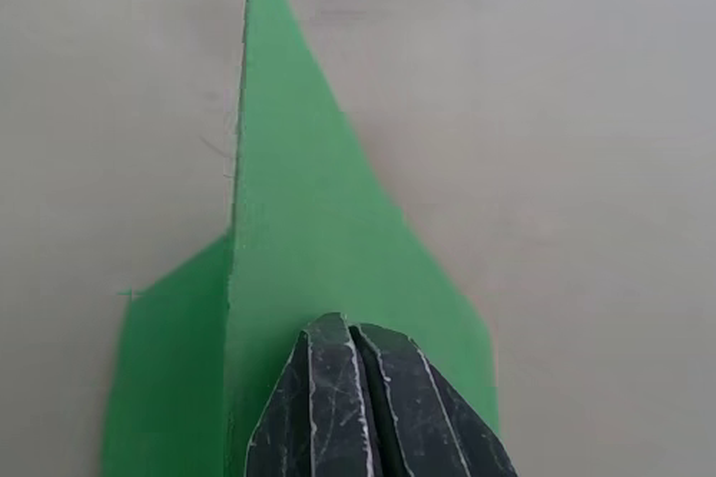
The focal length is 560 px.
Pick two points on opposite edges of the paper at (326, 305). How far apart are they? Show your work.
Actual span ≈ 8.1 cm
Endpoints: (169, 276), (488, 336)
Apparent span = √((488 − 169)² + (336 − 276)²) = 325 px
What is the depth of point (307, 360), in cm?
7.7
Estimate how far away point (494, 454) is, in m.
0.064
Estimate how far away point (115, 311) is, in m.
0.140
